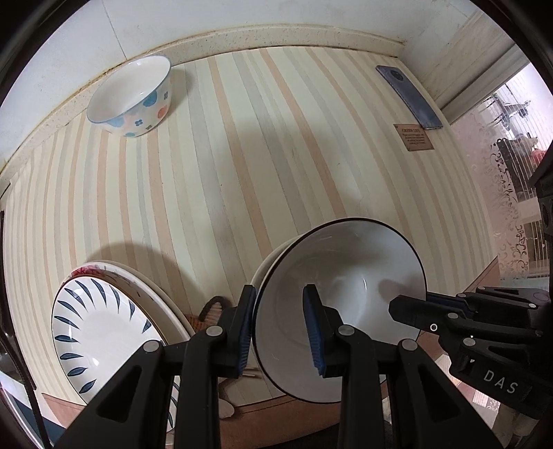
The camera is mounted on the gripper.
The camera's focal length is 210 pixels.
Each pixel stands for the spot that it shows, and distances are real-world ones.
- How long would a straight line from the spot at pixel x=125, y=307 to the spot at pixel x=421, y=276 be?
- I get 249 millimetres.
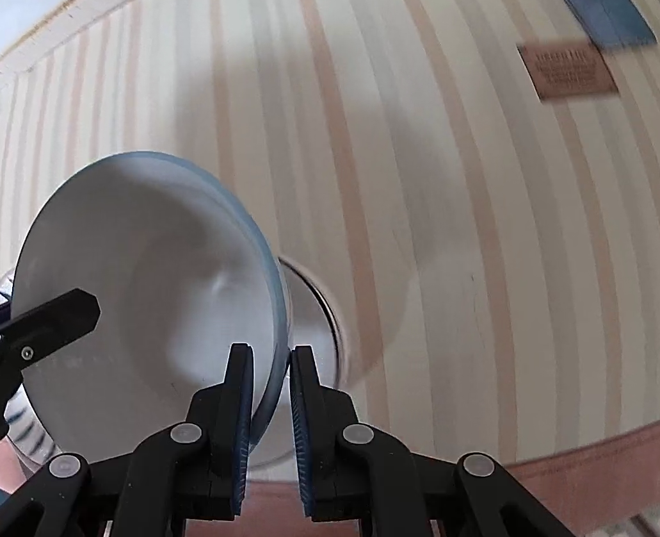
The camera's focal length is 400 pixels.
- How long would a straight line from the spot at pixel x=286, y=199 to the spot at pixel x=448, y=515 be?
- I get 203 millimetres.
